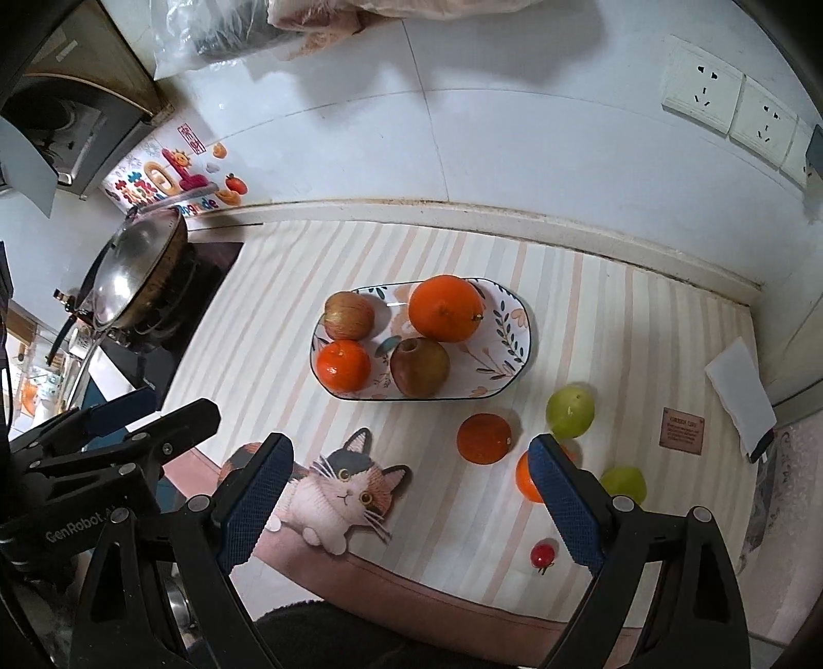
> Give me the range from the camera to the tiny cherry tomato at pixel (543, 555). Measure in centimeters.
25.6 cm
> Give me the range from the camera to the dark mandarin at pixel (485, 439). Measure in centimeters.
29.5 cm
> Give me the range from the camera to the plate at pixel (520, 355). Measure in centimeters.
34.7 cm
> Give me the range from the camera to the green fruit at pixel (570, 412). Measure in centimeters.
28.0 cm
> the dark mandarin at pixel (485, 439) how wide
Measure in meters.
0.057 m
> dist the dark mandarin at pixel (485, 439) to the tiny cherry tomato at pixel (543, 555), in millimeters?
145 mm
